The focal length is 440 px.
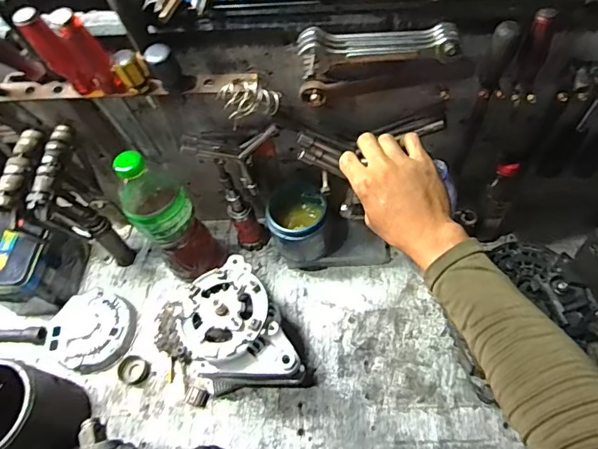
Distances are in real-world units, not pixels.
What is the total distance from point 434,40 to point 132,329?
58.4 cm

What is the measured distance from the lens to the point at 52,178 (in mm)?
543

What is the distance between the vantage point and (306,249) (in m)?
0.666

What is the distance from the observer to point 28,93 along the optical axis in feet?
1.606

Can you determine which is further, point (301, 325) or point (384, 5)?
point (301, 325)

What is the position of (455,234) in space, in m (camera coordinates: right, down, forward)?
(0.148, 0.009, 0.407)

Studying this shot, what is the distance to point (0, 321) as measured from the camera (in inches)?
30.32

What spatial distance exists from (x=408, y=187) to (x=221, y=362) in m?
0.304

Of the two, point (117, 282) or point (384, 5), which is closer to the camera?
point (384, 5)

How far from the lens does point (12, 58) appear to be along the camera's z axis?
1.518ft

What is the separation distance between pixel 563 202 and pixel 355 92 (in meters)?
0.465

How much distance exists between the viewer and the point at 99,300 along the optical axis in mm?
714

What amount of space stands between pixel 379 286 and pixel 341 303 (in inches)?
2.58

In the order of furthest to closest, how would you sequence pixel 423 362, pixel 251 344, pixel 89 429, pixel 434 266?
pixel 423 362, pixel 251 344, pixel 434 266, pixel 89 429

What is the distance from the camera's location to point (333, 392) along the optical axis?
0.632 meters

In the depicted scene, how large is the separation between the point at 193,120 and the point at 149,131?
56 millimetres

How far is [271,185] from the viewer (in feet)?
2.155

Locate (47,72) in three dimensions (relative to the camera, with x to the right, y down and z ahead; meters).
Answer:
(-0.264, -0.163, 0.484)

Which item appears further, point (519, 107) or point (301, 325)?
point (301, 325)

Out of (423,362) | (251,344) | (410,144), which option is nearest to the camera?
(410,144)

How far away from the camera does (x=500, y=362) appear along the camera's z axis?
1.165 ft

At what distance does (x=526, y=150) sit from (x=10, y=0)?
0.602 metres

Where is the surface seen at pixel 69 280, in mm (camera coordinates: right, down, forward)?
(-361, 86, 755)
